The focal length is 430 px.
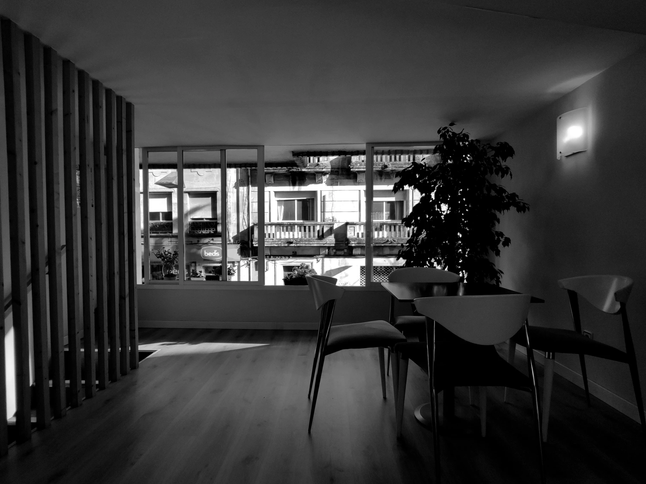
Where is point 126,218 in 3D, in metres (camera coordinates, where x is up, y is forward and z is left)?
(0.20, 3.58, 1.69)

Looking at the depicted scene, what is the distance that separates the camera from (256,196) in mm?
5611

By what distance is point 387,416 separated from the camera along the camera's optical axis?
2.80 m

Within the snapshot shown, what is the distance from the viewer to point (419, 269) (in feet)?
12.4

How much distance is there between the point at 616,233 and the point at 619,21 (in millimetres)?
1605

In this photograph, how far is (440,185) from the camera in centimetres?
409

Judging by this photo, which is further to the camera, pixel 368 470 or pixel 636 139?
pixel 636 139

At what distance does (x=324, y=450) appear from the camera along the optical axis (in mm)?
2323

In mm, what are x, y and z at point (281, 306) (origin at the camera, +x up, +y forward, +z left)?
(-840, 5477, 547)

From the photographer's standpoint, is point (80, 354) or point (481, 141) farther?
point (481, 141)

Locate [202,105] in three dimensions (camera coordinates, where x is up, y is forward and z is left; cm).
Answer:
(122, 379, 108)

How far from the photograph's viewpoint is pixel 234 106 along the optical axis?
12.6 ft

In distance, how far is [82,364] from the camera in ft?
14.3

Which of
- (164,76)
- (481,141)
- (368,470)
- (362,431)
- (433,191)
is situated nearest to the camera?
(368,470)

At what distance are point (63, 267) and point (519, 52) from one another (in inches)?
185

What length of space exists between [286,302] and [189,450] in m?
3.22

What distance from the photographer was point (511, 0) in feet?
5.90

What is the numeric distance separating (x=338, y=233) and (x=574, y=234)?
2904 millimetres

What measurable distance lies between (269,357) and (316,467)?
205cm

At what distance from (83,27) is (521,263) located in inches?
167

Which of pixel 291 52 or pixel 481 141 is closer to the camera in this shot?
pixel 291 52

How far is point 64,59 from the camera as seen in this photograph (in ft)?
9.20

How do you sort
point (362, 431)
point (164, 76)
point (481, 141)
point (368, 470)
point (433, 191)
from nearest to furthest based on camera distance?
1. point (368, 470)
2. point (362, 431)
3. point (164, 76)
4. point (433, 191)
5. point (481, 141)
